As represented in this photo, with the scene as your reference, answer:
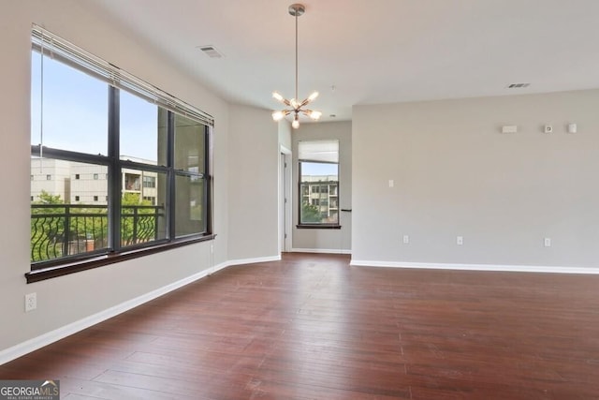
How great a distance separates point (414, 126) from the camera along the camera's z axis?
17.4 feet

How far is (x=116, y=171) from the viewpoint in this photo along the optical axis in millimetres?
3170

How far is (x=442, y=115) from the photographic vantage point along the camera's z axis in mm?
5219

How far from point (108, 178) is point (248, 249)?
289 cm

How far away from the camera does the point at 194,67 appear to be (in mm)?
3951

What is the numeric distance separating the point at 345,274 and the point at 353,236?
93cm

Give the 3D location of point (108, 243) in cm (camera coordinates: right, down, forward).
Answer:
(-188, 42, 313)

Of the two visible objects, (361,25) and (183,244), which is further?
(183,244)

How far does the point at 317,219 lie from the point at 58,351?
507 centimetres

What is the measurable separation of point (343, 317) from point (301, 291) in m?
0.93

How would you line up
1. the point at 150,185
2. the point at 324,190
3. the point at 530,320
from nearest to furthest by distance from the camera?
the point at 530,320
the point at 150,185
the point at 324,190

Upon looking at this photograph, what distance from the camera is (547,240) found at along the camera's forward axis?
16.1 feet

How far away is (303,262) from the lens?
18.6ft

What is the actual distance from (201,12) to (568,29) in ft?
11.3

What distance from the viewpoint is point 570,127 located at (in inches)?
189

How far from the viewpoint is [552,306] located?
10.9ft

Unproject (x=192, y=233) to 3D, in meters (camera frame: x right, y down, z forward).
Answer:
(-1.55, 0.49, 4.60)

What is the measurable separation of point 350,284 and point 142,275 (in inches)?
98.8

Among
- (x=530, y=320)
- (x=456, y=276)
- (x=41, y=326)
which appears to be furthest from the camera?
(x=456, y=276)

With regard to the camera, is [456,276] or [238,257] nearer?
[456,276]

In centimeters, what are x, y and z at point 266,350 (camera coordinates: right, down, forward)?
(-25, 112, 236)

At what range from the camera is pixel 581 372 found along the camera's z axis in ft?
6.75
